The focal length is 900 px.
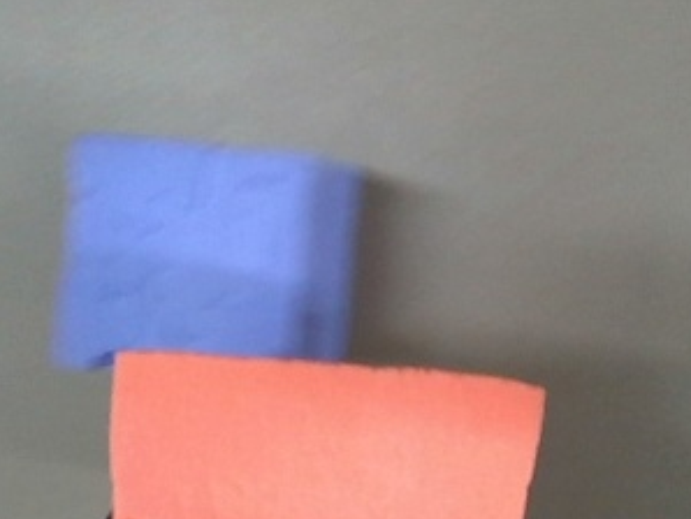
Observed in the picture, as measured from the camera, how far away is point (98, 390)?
0.292 meters

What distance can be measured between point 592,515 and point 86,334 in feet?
0.494

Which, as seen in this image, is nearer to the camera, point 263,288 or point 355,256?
point 263,288

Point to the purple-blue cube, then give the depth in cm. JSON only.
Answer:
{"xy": [209, 253], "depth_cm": 21.9}

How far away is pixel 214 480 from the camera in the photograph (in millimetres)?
131

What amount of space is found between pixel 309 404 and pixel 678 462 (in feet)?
0.529

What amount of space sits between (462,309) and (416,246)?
0.075ft

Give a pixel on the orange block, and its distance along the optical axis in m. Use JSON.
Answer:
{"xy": [314, 517], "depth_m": 0.131}

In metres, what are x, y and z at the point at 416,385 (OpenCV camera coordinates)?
(0.010, 0.018, 0.133)

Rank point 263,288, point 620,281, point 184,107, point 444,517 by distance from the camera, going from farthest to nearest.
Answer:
point 184,107
point 620,281
point 263,288
point 444,517

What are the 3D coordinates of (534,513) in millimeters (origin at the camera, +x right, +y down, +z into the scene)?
(55, 74, 264)

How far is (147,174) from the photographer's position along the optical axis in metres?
0.221

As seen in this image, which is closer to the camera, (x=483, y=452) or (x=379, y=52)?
(x=483, y=452)

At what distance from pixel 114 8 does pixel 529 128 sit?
13.5 cm

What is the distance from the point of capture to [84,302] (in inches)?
8.92

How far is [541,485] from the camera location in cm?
26.3

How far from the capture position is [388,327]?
0.885ft

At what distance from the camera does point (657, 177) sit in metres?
0.250

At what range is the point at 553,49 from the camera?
253 mm
